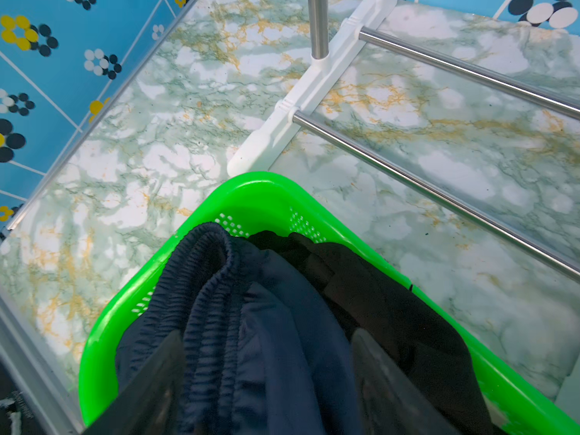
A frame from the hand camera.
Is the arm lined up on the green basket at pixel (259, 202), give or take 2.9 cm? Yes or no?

No.

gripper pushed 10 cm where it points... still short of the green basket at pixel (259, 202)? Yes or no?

Yes.

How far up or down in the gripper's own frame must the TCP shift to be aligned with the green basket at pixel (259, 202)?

Down 4.2 cm.

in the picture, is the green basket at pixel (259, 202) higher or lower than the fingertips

Higher.

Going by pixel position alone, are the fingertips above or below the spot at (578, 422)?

Above.

